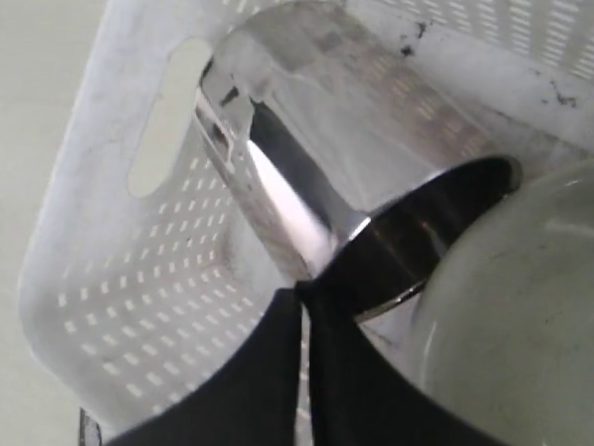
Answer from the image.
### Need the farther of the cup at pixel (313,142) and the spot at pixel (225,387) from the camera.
the cup at pixel (313,142)

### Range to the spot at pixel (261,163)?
5.1 inches

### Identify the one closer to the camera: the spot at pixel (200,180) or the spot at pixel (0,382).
the spot at pixel (200,180)

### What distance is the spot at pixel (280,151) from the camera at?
5.0 inches

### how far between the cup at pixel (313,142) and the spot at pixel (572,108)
3.6 inches

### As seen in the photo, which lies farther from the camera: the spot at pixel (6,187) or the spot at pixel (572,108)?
the spot at pixel (6,187)

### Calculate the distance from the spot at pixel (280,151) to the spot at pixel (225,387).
2.7 inches

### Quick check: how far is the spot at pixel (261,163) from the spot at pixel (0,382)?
10.4 inches

